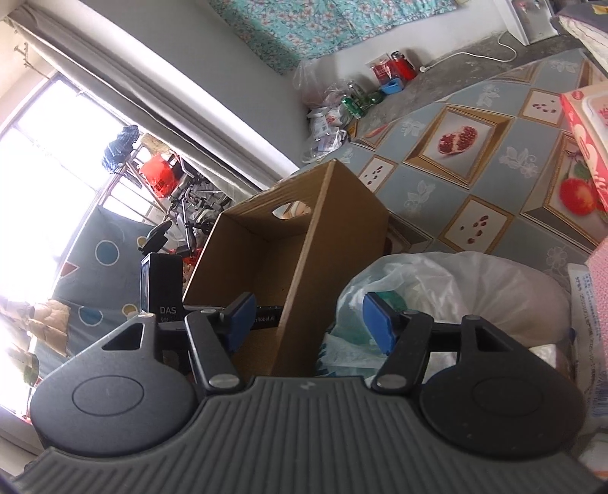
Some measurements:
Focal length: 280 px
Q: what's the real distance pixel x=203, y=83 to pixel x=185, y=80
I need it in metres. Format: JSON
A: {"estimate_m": 0.10}
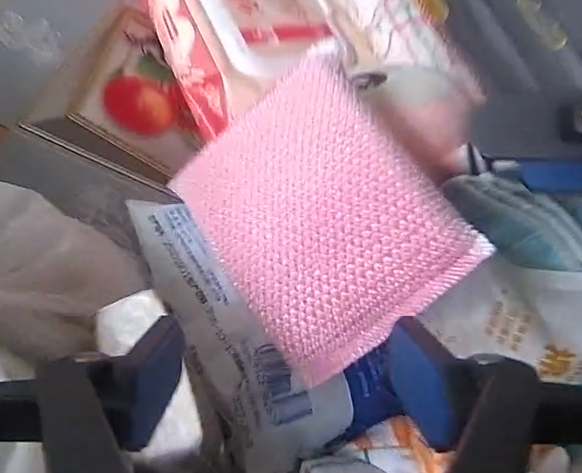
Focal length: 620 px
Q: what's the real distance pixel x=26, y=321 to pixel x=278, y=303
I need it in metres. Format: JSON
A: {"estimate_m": 0.09}
